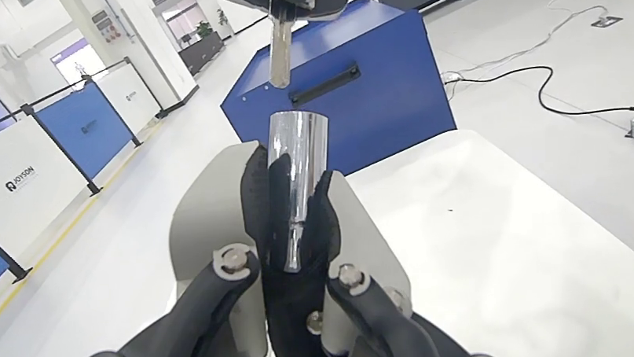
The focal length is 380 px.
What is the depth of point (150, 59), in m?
6.216
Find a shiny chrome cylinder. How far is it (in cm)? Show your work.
Location: (298, 136)
Endpoints: (293, 271), (299, 111)
Size in the image = √((299 − 293)² + (271 − 111)²) = 160 px
Real size ≈ 4.9 cm
Depth = focal length × real size / size in the image = 380 × 4.9 / 160 = 11.6 cm
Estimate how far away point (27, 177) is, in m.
3.762
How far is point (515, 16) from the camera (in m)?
2.829
